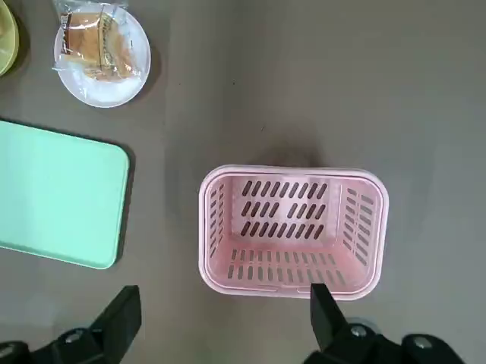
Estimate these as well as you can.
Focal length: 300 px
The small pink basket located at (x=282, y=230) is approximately 28 cm in width.
